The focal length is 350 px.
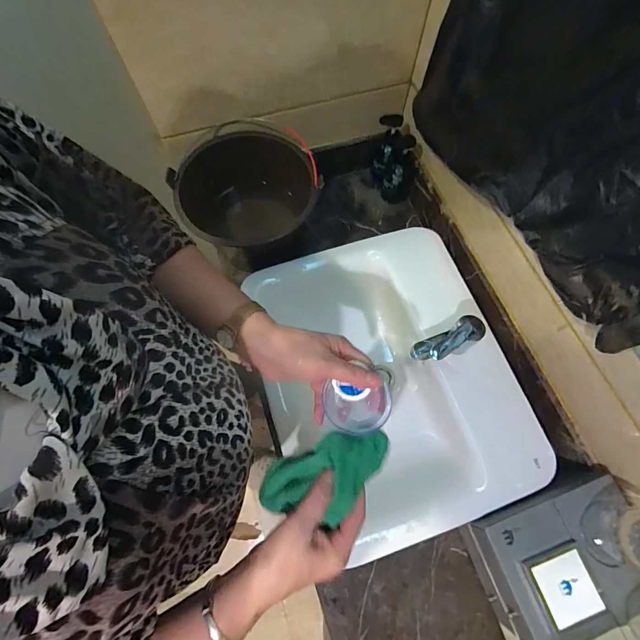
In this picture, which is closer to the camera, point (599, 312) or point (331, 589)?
point (599, 312)

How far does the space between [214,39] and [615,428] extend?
88.7cm

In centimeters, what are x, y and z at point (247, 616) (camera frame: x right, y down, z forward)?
(-6.2, 25.5, 30.1)

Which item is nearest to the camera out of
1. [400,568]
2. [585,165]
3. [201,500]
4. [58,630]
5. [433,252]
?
[58,630]

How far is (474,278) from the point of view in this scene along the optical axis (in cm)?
75.6

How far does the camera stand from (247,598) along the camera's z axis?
0.30 meters

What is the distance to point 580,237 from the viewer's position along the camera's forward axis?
0.43m

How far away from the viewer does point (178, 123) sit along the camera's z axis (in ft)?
2.12

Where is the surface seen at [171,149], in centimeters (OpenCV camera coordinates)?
(-28.8, -32.9, 67.9)

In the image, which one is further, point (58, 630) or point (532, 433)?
point (532, 433)

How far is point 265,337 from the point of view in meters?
0.34

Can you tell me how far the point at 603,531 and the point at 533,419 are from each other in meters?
0.17

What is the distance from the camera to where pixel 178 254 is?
1.181 ft

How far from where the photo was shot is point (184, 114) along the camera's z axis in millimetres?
635

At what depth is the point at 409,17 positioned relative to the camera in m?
0.68

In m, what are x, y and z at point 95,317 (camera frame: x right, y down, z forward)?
(-0.123, -0.001, 0.193)

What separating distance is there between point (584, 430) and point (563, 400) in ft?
0.18

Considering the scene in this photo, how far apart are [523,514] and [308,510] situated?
0.40 metres

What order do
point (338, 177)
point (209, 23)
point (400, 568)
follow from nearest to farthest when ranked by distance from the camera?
point (209, 23), point (400, 568), point (338, 177)

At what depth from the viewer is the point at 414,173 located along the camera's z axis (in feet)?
2.73

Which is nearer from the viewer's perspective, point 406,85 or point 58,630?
point 58,630

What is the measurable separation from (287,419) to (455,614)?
0.43m

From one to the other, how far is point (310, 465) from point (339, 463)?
0.04 metres
